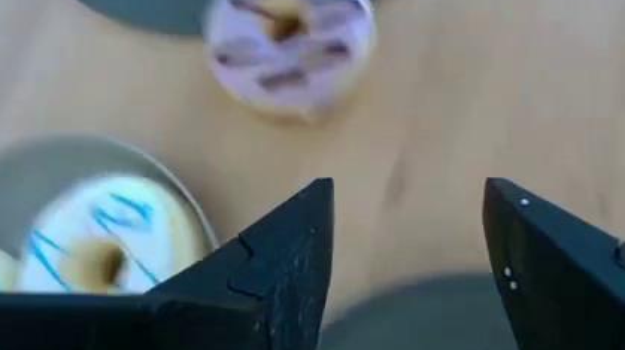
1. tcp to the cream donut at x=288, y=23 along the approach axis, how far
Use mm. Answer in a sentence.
The along-axis distance from the fingertips to the cream donut at x=288, y=23 works out to 151 mm.
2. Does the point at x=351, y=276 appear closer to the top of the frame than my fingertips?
No.
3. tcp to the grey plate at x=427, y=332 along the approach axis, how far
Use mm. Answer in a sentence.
The along-axis distance from the fingertips to the grey plate at x=427, y=332 works out to 78 mm.
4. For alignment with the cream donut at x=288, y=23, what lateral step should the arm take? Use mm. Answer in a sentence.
The side offset from the fingertips to the cream donut at x=288, y=23 works out to 42 mm left.
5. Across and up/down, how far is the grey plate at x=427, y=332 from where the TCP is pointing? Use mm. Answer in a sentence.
The in-plane displacement between the gripper axis and the grey plate at x=427, y=332 amounts to 25 mm right and 114 mm down.
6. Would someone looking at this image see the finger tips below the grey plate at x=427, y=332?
No.
